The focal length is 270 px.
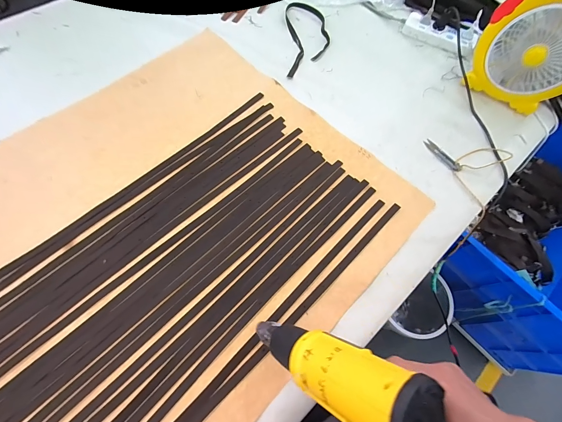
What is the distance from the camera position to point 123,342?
0.468 metres

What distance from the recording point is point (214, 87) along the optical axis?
2.356ft

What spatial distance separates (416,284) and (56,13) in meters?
1.170

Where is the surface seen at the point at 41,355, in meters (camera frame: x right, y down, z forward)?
(-0.397, 0.240, 0.447)

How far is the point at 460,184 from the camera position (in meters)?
0.621

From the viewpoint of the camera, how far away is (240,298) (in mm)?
509

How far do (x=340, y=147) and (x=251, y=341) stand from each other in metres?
0.462

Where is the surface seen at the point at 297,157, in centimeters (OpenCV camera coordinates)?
(4.0, -12.6, 64.5)

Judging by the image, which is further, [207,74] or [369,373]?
[207,74]

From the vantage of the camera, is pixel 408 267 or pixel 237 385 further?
pixel 408 267

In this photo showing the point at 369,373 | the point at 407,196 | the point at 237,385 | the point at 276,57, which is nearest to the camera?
the point at 369,373

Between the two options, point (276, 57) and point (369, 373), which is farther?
point (276, 57)

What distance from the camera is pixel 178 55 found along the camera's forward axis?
2.449 ft

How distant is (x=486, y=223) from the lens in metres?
1.058

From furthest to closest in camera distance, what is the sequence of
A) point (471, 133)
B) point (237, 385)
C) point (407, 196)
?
point (471, 133)
point (407, 196)
point (237, 385)

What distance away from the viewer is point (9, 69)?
0.743 m

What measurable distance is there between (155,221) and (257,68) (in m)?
0.483

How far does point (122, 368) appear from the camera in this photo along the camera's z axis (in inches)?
17.71

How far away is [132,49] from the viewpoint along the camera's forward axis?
85.5 centimetres

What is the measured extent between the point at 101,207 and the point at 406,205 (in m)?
0.644

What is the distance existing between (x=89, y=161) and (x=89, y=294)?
288 millimetres

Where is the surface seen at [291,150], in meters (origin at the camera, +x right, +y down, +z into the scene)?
(0.024, -0.143, 0.652)

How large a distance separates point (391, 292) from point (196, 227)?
15.91 inches
